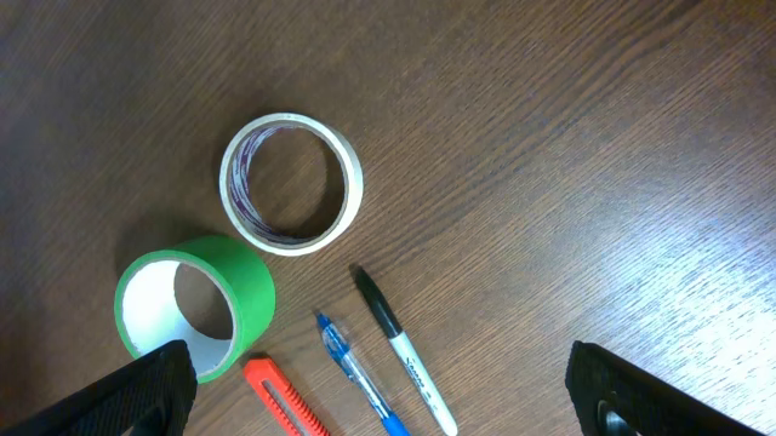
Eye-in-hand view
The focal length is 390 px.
Q1. If we only count the gripper's forward direction, how far is the blue plastic pen located at [337, 346] from the fingertips? Tell me briefly.
A1. About 143 mm along the axis.

Q2. From the tips of the fingers, how far is it to the red cutter located at [281, 399]? Tell me briefly.
A2. That's about 239 mm.

Q3. Where is the blue plastic pen located at [337, 346] left-right relative to the gripper fingers, and how far? Tell me briefly.
A3. That's 34 mm to the left.

